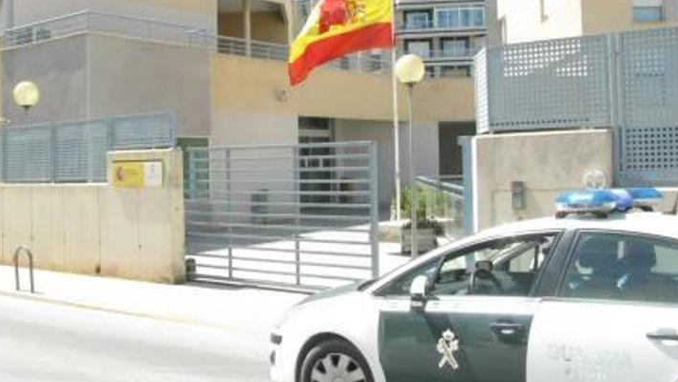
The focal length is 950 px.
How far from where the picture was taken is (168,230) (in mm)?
16155

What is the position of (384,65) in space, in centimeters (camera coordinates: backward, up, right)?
(-3804, 503, 182)

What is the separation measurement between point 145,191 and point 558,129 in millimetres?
7668

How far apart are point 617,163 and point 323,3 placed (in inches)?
261

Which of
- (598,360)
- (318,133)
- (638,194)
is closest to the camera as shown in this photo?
(598,360)

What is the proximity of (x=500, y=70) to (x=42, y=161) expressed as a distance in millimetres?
11054

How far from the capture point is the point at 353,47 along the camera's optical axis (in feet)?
53.4

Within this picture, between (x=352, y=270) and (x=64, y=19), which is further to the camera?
(x=64, y=19)

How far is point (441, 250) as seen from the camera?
654cm

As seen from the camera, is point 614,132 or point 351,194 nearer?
point 614,132

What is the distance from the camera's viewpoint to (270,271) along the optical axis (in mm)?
15568

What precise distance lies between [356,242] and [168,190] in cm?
385

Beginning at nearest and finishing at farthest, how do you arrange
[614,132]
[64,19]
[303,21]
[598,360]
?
[598,360], [614,132], [64,19], [303,21]

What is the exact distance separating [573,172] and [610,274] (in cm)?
620

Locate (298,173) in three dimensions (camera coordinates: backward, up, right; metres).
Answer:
(-15.23, 0.28, -0.66)

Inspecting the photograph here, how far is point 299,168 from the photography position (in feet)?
49.0

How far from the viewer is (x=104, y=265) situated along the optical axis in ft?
58.0

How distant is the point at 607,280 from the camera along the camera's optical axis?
227 inches

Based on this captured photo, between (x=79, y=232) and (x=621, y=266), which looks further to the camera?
(x=79, y=232)

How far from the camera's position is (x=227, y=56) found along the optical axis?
94.9 feet

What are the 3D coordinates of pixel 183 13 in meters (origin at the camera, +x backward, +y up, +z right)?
(-31.19, 5.84, -5.15)

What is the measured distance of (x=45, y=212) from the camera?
1919 centimetres

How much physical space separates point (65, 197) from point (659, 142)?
38.3 feet
